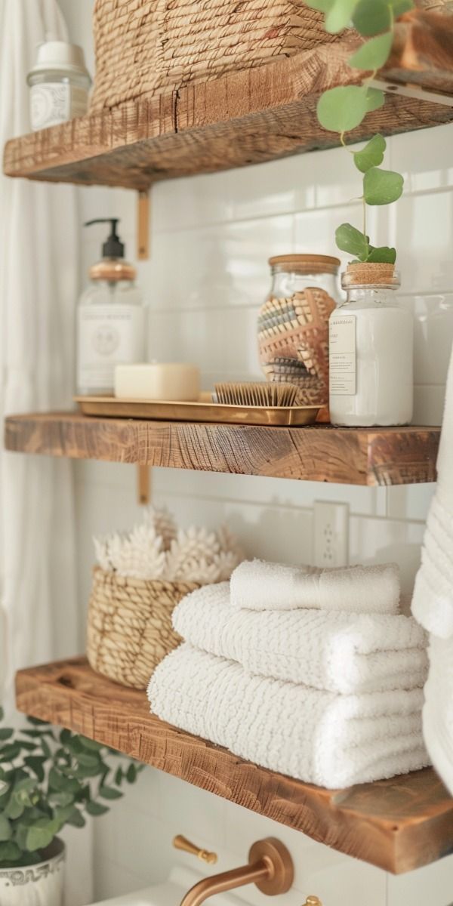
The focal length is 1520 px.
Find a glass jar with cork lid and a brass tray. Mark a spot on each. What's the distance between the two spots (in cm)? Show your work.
Glass jar with cork lid: at (371, 349), depth ~ 146.7 cm
Brass tray: at (195, 411), depth ~ 161.2 cm
Difference across the image ~ 18.0 cm
Depth difference = 161.2 - 146.7 = 14.5 cm
Total distance = sqrt(difference across the image**2 + depth difference**2) = sqrt(18.0**2 + 14.5**2) = 23.1 cm
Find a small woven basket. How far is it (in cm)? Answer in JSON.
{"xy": [131, 625], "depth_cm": 174.1}
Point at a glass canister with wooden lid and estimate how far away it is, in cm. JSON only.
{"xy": [298, 323], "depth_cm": 156.8}
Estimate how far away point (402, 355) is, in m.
1.49
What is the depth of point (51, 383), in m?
2.07
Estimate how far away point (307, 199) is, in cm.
174.0
